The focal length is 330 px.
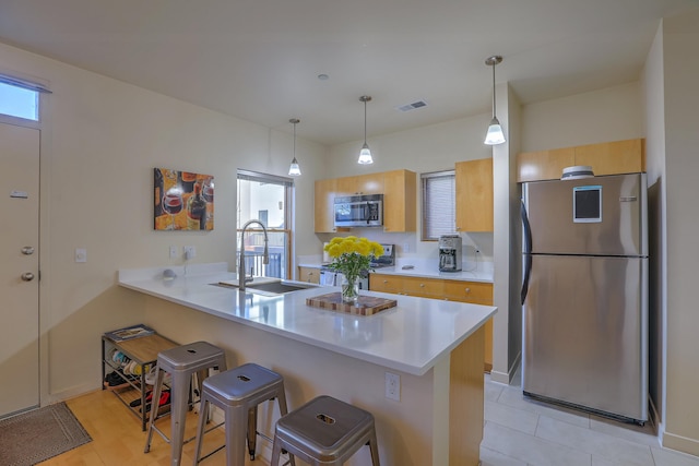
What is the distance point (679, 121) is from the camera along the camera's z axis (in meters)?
2.06

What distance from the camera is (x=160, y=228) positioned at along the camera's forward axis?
319cm

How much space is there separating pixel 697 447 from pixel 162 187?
4482mm

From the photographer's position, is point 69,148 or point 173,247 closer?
point 69,148

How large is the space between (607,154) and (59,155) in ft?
15.0

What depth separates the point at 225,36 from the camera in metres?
2.28

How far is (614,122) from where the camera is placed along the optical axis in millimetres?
3064

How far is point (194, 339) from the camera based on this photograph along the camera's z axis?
8.21 feet

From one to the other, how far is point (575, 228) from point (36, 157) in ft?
13.6

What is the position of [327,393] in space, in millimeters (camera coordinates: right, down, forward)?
(-112, 804, 1646)

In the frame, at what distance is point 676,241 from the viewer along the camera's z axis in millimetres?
2064

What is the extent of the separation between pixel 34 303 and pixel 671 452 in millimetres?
4523

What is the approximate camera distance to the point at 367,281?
3.87 m

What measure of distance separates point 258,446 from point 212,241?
2.25 metres

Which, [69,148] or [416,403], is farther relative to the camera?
[69,148]

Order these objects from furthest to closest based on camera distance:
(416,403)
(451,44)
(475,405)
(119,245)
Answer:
(119,245) > (451,44) > (475,405) > (416,403)

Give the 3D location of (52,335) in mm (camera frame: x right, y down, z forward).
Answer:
(-2361, 817, 2615)

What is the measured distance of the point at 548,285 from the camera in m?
2.61

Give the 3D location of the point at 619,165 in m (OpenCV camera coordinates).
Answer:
(2.30, -0.58, 2.80)

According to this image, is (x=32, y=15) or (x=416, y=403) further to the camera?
(x=32, y=15)

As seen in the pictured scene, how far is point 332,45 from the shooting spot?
2398mm

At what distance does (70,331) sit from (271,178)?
2595mm

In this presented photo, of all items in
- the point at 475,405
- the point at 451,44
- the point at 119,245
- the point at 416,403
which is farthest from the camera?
the point at 119,245
